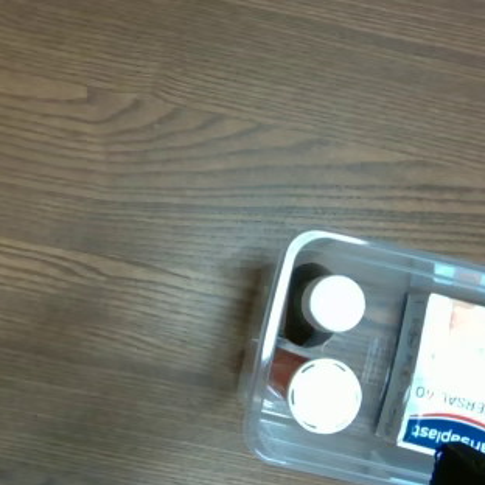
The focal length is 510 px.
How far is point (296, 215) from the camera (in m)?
0.38
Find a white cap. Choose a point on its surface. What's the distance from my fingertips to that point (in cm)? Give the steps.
Where the fingertips would meet: at (183, 459), depth ≈ 9.5 cm
White cap: at (327, 390), depth ≈ 23.1 cm
Forward = object depth − fingertip depth = 23.1 − 9.5 = 13.6 cm
Right of the fingertips ≈ 6.4 cm
Down from the fingertips ≈ 1.7 cm
Total distance = √(forward² + right² + down²) = √(13.6² + 6.4² + 1.7²) = 15.1 cm
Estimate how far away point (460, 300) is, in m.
0.35
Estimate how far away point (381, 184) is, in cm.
38.8
